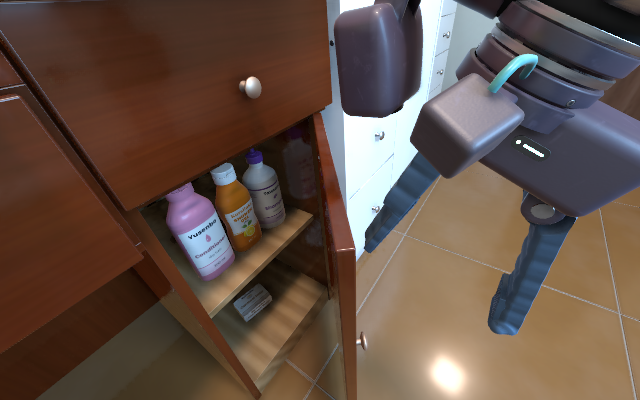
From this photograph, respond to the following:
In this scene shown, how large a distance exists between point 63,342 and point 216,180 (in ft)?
1.848

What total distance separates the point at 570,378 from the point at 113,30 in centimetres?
101.0

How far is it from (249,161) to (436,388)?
2.212 ft

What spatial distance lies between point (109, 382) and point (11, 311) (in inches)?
27.76

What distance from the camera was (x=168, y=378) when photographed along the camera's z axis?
2.191 feet

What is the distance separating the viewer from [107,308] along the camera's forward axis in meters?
0.635

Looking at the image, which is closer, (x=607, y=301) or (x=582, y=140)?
(x=582, y=140)

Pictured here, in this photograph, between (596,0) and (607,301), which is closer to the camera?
(596,0)

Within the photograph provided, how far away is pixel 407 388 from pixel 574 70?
0.715 metres

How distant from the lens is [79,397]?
2.137 ft

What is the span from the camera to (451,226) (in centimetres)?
101.6

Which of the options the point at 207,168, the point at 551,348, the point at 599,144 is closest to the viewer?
the point at 599,144

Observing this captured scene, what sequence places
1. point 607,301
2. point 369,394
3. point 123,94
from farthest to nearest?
point 607,301 > point 369,394 > point 123,94

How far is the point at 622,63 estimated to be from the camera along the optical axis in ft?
0.341

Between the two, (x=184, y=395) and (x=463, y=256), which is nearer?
(x=184, y=395)

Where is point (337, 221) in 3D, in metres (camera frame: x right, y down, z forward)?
(0.015, 0.018, 0.215)

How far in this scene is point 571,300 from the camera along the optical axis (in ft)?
2.417

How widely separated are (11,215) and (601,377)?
41.07 inches

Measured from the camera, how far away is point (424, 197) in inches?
46.47

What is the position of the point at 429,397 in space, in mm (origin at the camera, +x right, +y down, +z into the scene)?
(254, 458, 587)

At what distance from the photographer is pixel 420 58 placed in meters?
0.185

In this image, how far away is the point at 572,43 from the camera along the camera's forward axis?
0.339 feet

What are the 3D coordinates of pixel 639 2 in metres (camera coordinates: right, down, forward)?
(0.111, -0.068, 0.088)
